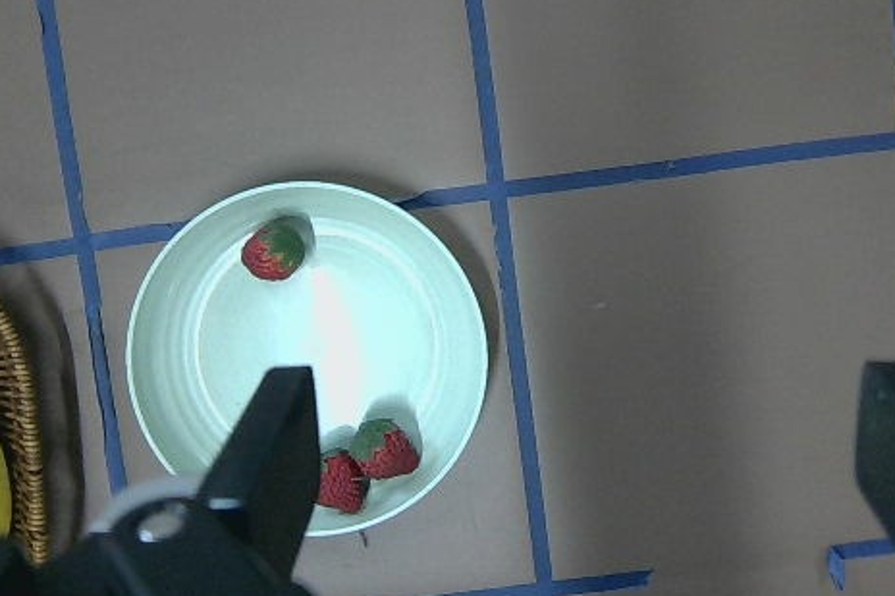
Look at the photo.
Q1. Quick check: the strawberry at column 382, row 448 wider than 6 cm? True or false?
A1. False

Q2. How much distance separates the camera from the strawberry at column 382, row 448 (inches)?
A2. 19.3 in from the camera.

